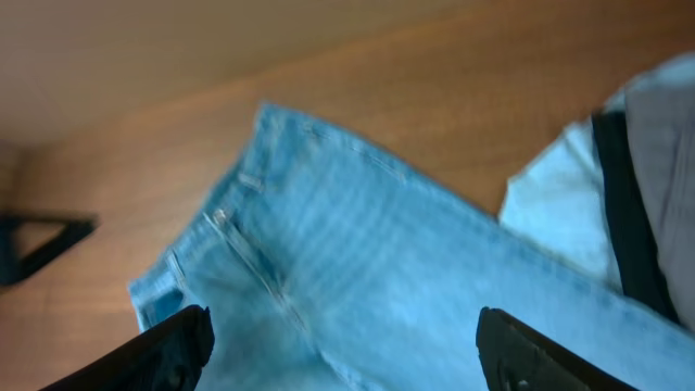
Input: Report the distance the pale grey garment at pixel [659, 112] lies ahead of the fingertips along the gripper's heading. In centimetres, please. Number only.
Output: 24.9
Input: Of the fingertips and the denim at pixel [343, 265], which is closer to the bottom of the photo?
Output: the fingertips
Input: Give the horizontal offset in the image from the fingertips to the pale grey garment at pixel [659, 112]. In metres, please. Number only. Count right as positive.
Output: 0.284
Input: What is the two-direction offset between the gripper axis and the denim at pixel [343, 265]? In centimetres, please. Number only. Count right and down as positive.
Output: (-0.3, 17.8)
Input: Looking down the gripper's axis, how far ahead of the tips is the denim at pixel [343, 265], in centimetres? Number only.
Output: 27.2
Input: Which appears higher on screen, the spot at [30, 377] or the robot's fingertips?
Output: the robot's fingertips
